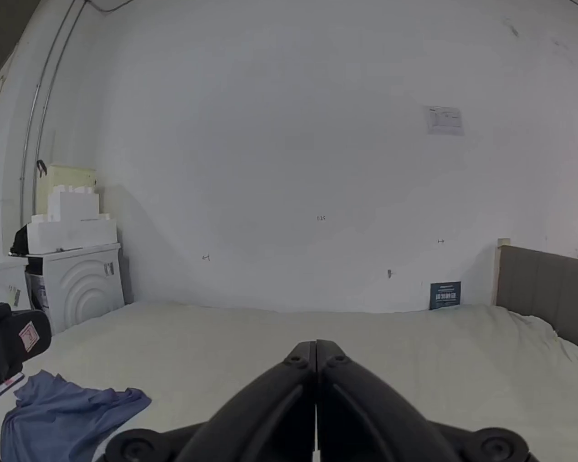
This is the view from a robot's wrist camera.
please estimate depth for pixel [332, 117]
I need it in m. 1.24
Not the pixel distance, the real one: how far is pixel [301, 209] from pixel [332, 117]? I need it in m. 0.51
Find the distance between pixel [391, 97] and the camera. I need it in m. 1.17
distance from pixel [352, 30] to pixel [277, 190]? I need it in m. 1.06
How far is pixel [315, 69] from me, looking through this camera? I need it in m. 1.24
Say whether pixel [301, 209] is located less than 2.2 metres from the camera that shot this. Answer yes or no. yes
